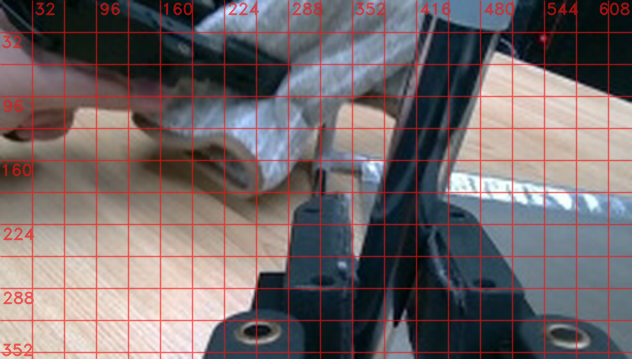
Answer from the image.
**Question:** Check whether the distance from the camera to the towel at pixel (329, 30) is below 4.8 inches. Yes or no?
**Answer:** no

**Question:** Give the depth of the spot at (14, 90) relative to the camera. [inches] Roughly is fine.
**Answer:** That's 10 inches.

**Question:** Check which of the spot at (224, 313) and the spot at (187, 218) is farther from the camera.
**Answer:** It's the spot at (187, 218).

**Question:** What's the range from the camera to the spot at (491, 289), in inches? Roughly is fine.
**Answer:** 3 inches.

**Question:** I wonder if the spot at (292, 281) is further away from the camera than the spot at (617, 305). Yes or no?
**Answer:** no

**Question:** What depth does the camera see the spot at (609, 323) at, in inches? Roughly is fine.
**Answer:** I'd say 11 inches.

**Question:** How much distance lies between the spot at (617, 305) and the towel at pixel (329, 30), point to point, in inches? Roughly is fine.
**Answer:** That's roughly 8 inches.

